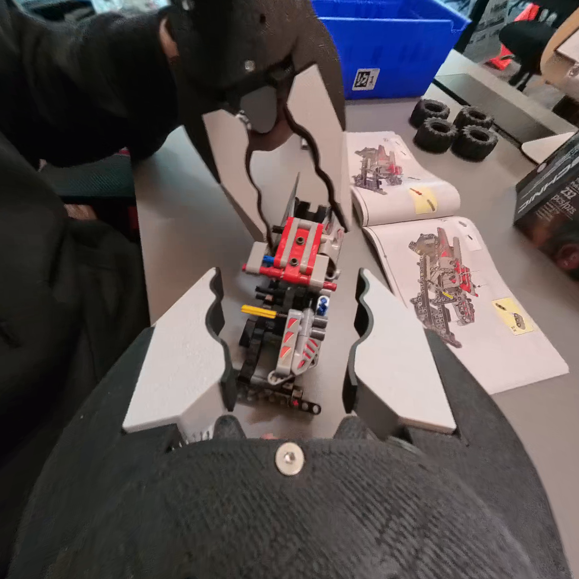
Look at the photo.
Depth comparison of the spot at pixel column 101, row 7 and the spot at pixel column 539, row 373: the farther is the spot at pixel column 101, row 7.
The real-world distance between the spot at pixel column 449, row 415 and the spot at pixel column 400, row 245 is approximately 9.3 in.
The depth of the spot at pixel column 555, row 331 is 9.4 in.
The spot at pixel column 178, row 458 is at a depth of 1.9 in.
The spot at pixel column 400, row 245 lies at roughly 10.5 in from the camera.
